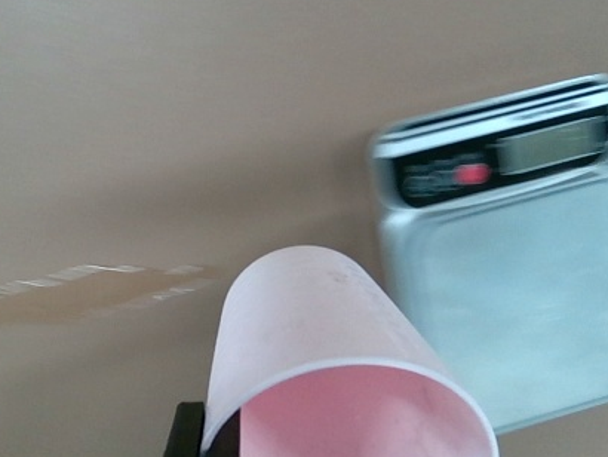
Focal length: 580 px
What is the distance between the camera and the spot at (103, 20)?
Maybe 0.289 meters.
I'd like the distance from the camera to the spot at (435, 230).
That's 0.330 meters.
Could you estimate how far the spot at (15, 349) is from the camera?
I'd estimate 0.323 meters.
The spot at (240, 45) to the spot at (103, 20), how far?
About 0.074 meters, straight-line.
From the camera's point of view, how much farther is the spot at (208, 51) than the spot at (313, 270)?
About 0.103 meters further away.
Looking at this photo, what's the depth of the spot at (328, 77)?
Approximately 0.324 meters.
Estimate the camera's range to the spot at (240, 45).
Looks like 0.309 meters.
